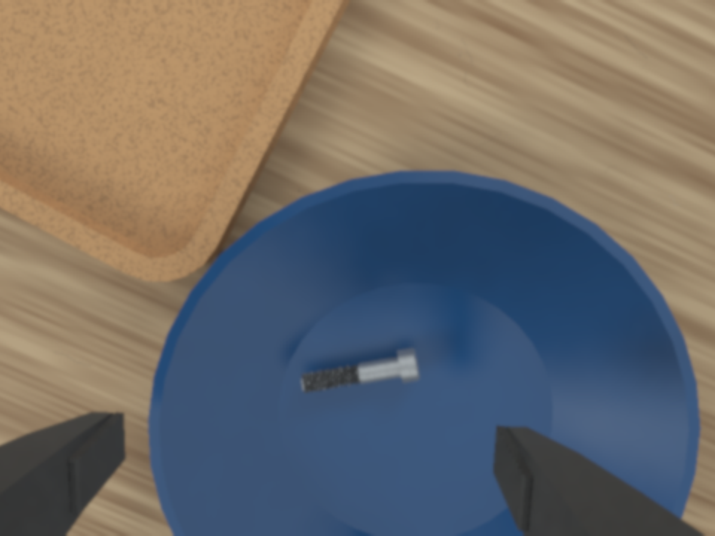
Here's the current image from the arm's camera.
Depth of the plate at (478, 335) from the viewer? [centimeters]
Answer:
17 cm
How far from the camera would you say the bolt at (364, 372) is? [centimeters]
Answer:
16 cm
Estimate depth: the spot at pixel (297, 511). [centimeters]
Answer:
18 cm
